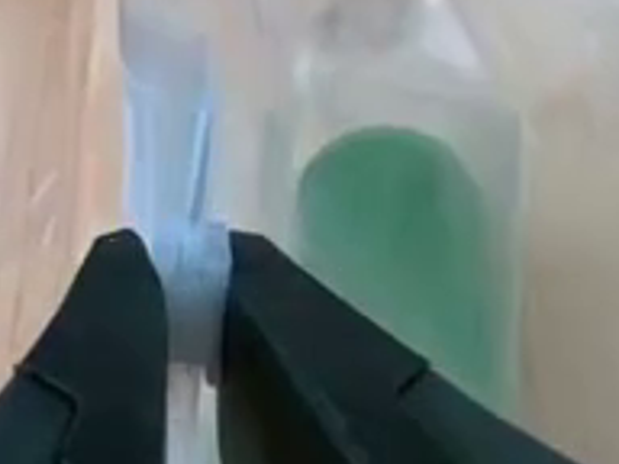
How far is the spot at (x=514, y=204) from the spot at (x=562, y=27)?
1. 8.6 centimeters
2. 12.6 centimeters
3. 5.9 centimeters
3

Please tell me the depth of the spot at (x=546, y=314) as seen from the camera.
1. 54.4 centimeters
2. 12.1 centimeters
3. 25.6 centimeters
3

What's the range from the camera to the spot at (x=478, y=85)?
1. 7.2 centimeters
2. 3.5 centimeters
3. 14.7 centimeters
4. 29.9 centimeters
4

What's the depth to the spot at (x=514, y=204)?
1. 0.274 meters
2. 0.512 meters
1

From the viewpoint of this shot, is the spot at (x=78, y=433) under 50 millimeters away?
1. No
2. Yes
1

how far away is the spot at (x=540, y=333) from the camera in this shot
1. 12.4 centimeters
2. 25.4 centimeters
2

